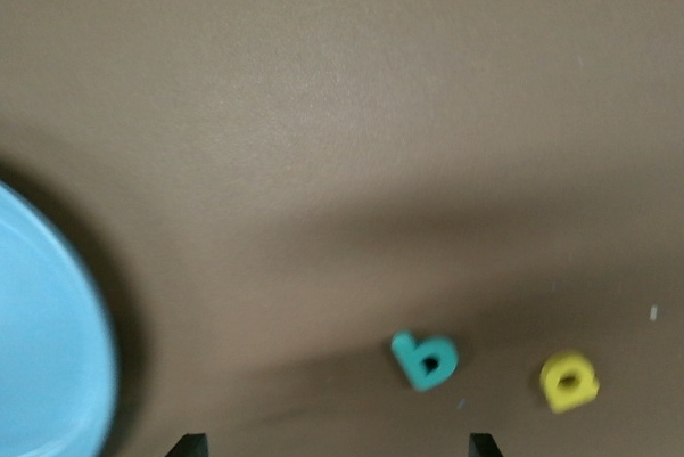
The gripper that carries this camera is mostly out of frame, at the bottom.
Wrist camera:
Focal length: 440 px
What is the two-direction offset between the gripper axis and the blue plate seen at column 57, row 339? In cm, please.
left by 14.2cm, up by 2.7cm
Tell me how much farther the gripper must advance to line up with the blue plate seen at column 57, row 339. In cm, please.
5.2cm
